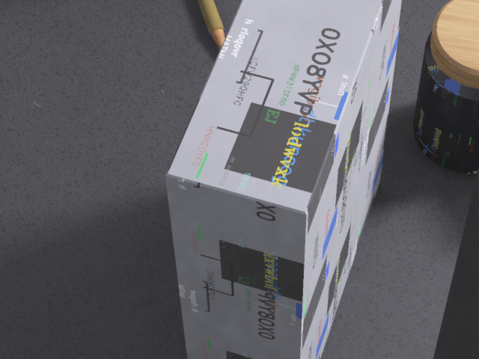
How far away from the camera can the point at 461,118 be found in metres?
0.733

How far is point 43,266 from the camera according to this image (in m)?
0.755

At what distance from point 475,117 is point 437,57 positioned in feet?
0.131

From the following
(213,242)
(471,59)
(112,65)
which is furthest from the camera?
(112,65)

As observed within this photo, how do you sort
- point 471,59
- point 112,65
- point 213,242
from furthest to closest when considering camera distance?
1. point 112,65
2. point 471,59
3. point 213,242

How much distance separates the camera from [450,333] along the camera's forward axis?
517 mm

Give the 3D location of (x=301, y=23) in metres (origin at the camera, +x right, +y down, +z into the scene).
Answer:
(0.026, -0.065, 0.570)

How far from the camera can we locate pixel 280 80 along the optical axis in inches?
21.82

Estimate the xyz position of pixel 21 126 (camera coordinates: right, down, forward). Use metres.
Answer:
(-0.129, -0.031, 0.806)

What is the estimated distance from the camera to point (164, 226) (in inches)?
30.23

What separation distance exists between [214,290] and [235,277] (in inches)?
0.83

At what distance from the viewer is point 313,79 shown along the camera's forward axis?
1.818 feet

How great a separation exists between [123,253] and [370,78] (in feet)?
0.713

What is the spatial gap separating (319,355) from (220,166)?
0.209 meters

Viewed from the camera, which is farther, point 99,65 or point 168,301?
point 99,65

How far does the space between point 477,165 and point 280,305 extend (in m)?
0.221

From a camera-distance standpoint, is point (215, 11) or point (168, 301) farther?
point (215, 11)

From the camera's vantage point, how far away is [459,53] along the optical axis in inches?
27.88

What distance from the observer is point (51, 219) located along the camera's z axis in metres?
0.772

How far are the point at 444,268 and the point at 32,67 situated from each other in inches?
10.91

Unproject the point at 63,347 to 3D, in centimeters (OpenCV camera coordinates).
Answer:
(-9.4, 9.0, 72.9)

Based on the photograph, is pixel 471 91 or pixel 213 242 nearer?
pixel 213 242

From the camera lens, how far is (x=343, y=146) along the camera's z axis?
0.574 m
